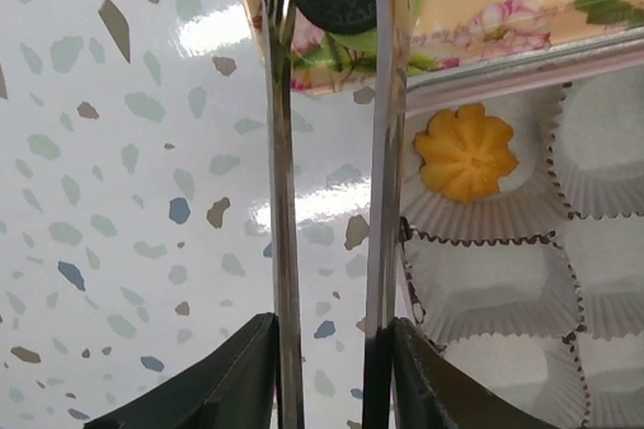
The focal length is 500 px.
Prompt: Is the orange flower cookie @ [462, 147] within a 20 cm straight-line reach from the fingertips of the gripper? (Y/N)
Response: Y.

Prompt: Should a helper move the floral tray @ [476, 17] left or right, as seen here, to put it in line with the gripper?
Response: Left.

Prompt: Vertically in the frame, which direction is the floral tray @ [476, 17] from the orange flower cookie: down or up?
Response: Up.

